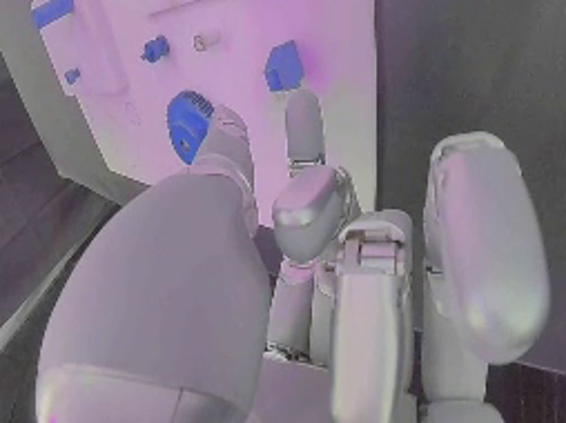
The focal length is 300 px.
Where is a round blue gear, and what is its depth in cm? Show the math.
Position in the image: (190, 114)
Edge pixels: (174, 147), (199, 95)
Span in pixels = √((199 − 174)² + (147 − 95)²) = 58 px
Physical span ≈ 4.2 cm
Distance = focal length × physical span / span in pixels = 300 × 4.2 / 58 = 21.7 cm
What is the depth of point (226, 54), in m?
0.19
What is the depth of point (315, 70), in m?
0.16
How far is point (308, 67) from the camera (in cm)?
16.5
